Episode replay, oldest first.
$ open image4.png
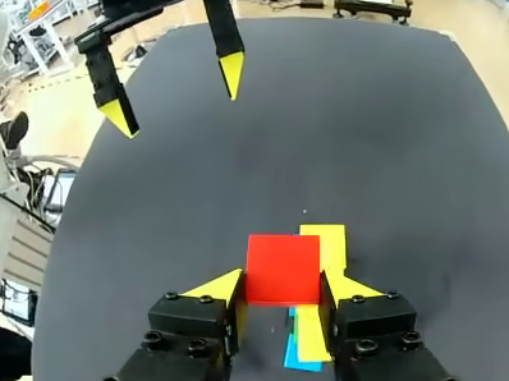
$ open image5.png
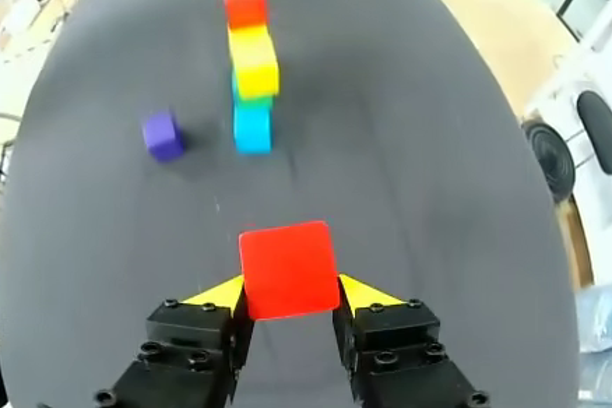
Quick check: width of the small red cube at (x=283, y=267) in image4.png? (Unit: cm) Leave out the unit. 2.9
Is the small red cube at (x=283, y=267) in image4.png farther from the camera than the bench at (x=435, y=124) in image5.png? No.
